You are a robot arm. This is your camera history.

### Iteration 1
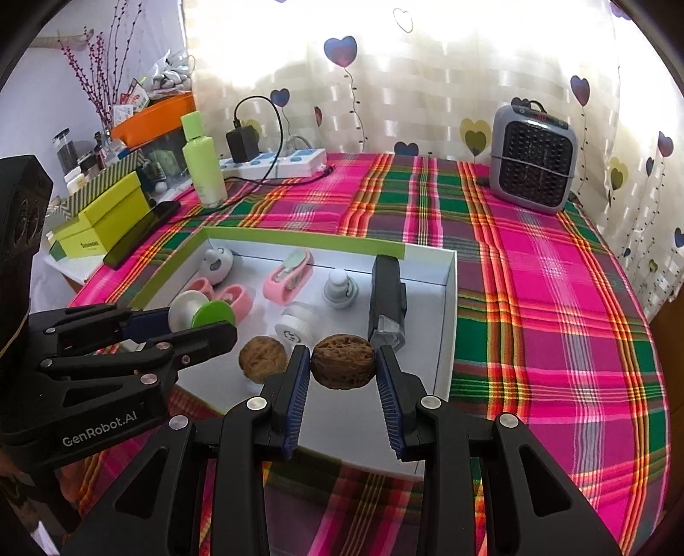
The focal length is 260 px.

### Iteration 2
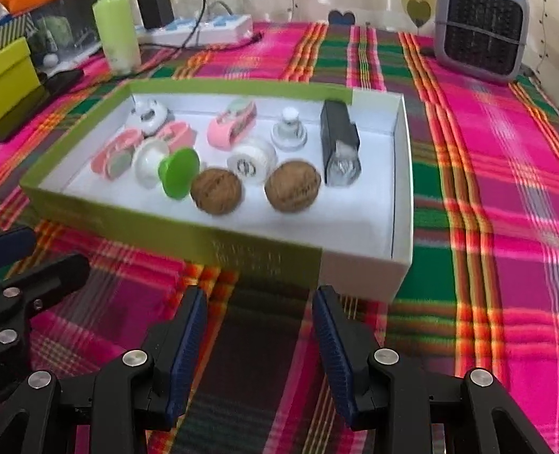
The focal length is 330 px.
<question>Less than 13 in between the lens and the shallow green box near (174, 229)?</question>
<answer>yes</answer>
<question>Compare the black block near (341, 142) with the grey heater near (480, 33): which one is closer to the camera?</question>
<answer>black block</answer>
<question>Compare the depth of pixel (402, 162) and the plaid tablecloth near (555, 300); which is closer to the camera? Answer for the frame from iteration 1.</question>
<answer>plaid tablecloth near (555, 300)</answer>
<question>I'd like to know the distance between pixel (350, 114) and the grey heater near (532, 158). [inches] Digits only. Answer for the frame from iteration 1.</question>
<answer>13.1</answer>
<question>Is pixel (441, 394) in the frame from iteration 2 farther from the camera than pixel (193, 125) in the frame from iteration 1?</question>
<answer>no</answer>
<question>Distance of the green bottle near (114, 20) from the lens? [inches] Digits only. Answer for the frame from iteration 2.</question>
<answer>12.1</answer>
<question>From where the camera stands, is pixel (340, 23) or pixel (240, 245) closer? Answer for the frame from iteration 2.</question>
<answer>pixel (240, 245)</answer>
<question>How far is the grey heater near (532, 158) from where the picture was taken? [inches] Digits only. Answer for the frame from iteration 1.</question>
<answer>8.8</answer>
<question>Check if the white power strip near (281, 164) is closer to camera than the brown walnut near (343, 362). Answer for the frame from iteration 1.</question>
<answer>no</answer>
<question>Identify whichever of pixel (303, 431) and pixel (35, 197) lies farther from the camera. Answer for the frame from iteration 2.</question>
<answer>pixel (35, 197)</answer>
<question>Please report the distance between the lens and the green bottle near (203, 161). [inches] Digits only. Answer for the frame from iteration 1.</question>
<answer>12.1</answer>
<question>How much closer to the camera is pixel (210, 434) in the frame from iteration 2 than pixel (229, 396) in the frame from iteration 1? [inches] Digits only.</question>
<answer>1.4</answer>
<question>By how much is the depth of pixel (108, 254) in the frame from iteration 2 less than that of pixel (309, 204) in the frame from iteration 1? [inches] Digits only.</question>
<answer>5.3</answer>
